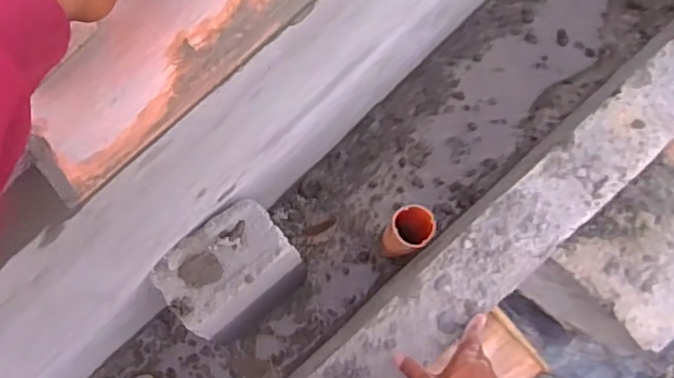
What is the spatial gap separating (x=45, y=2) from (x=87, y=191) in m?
0.127

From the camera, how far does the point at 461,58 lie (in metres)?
1.133

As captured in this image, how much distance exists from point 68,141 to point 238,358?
724mm

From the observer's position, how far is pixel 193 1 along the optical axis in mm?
374

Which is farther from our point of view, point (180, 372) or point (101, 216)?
point (180, 372)

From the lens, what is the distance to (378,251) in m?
1.063

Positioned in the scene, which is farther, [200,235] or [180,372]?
[180,372]

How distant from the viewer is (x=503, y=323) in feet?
4.591

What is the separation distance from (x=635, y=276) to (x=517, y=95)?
14.04 inches

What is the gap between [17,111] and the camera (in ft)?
0.857

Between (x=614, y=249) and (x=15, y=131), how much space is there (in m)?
1.040

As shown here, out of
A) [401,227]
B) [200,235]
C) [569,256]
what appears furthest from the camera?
[569,256]

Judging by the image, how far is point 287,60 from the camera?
0.599 meters

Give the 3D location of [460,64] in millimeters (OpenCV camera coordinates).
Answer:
(200, -207, 1131)

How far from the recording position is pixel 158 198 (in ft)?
1.979

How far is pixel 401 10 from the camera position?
79.8cm

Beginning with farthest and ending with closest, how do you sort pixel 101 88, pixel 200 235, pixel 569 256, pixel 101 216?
pixel 569 256, pixel 200 235, pixel 101 216, pixel 101 88

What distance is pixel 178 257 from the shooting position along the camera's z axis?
2.543 ft

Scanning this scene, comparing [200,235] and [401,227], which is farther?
[401,227]

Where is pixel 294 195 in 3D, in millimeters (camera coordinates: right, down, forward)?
(-77, 12, 1061)

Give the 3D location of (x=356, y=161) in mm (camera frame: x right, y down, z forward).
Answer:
(27, -43, 1079)

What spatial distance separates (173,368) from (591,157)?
697mm

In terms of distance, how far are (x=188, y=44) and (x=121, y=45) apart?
4.4cm
